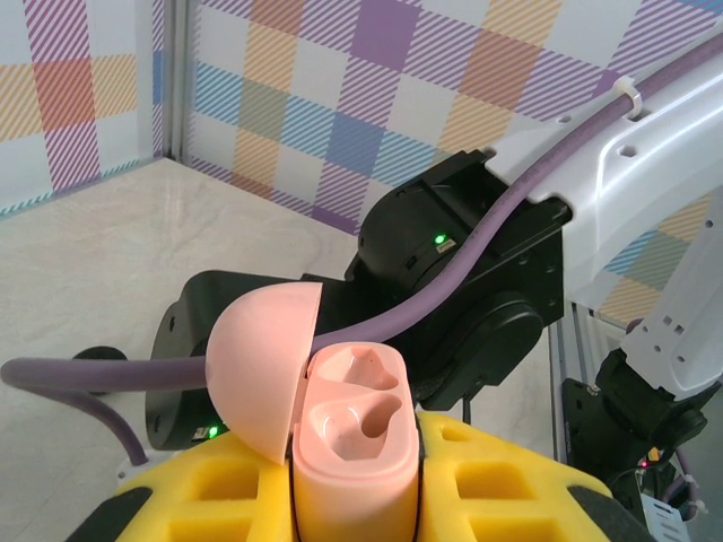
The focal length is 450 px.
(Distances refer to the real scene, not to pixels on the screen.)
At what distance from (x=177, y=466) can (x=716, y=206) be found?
1.195 feet

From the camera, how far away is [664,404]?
38.6 cm

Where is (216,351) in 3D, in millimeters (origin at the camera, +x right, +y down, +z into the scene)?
(-22, 13, 70)

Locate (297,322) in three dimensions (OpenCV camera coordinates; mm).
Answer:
(-9, 8, 73)

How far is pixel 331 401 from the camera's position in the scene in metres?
0.076

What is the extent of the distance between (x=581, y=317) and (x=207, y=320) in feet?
2.305

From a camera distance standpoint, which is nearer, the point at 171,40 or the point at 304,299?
the point at 304,299

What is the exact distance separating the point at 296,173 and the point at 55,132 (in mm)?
368

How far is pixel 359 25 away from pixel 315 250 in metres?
0.343

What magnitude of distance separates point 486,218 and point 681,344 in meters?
0.313

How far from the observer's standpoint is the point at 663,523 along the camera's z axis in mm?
435

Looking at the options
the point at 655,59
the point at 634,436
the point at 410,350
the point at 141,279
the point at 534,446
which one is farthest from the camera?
the point at 655,59

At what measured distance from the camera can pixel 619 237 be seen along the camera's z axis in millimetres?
181

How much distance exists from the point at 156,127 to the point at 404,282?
2.568ft

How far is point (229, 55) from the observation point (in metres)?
0.745

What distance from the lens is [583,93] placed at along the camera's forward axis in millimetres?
605

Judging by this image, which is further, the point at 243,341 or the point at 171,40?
the point at 171,40

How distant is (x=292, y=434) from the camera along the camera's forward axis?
70 mm

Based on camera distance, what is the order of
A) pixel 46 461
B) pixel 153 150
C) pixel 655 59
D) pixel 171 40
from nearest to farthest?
1. pixel 46 461
2. pixel 655 59
3. pixel 171 40
4. pixel 153 150

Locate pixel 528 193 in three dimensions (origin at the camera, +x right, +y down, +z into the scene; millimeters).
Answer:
(65, -30, 166)

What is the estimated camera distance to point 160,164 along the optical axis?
2.515 feet

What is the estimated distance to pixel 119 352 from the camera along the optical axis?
16.22 inches

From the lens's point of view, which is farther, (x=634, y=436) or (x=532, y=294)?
(x=634, y=436)
